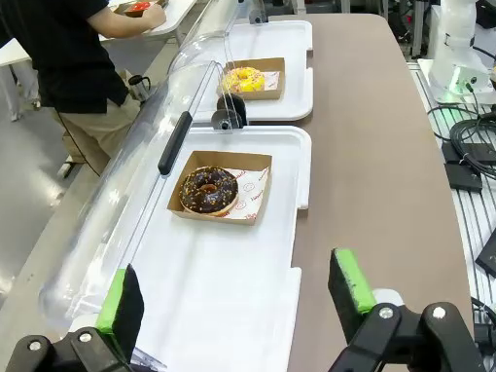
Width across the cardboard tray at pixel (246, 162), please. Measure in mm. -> 149 millimeters
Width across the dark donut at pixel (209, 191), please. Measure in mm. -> 90 millimeters
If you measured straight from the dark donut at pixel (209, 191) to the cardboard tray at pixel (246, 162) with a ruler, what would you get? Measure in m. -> 0.086 meters
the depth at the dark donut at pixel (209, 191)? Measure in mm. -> 549 millimeters
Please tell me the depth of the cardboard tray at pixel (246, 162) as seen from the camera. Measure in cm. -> 58.6 centimeters
